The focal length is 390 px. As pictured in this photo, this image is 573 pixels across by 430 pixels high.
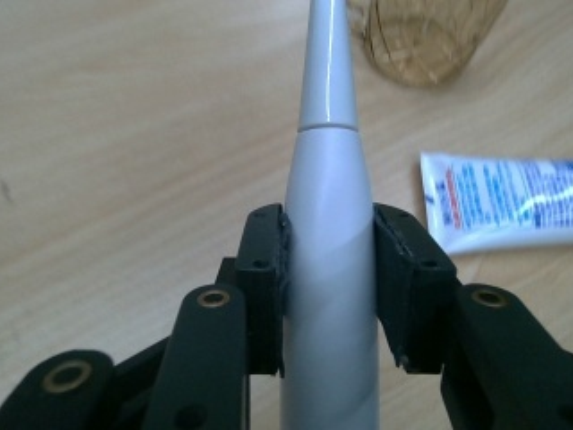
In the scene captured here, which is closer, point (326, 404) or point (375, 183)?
point (326, 404)

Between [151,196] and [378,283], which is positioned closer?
[378,283]

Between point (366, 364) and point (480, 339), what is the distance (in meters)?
0.035

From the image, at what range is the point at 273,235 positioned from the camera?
8.6cm

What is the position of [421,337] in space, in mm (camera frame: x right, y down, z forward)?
(27, 25, 78)

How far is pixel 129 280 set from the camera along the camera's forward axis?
7.51 inches

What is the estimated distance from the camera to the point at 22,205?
0.671ft

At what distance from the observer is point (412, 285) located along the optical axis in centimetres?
7.5

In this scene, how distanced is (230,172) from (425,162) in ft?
0.358

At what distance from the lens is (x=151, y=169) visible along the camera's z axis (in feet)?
0.711

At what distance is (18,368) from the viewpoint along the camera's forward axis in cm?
17.2

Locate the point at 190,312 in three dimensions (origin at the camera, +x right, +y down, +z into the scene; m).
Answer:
(-0.017, 0.017, 0.067)

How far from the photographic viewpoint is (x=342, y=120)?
95 mm

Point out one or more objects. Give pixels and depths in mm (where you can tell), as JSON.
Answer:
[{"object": "amber glass mug", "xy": [425, 42]}, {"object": "white electric toothbrush", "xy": [328, 223], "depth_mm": 91}]

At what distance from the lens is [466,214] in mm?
200

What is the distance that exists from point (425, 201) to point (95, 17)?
0.248m

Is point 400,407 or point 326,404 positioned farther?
point 400,407

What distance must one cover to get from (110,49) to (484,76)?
0.247 metres
